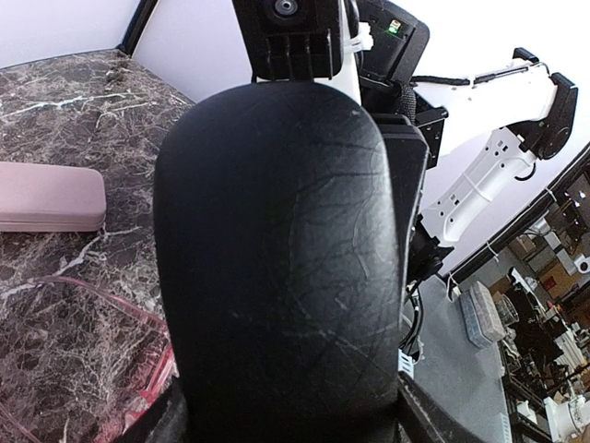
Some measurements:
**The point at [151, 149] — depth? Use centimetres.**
Estimated at 43.5 centimetres.

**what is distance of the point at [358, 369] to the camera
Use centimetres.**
It's 6.9 centimetres away.

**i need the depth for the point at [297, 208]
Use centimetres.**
Estimated at 6.5 centimetres.

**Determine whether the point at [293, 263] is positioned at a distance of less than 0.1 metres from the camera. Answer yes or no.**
Yes.

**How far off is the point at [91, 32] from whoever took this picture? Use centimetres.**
Close to 50.6 centimetres.

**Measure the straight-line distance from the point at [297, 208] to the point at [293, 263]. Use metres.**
Roughly 0.012 metres.

